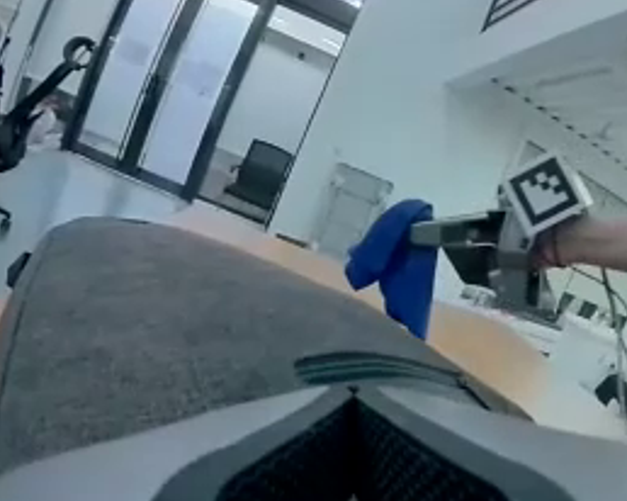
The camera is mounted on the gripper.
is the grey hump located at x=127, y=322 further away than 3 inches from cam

Yes

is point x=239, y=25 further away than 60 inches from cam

Yes

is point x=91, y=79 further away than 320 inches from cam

No

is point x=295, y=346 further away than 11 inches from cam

No

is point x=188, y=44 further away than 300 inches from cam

No

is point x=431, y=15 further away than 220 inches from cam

No

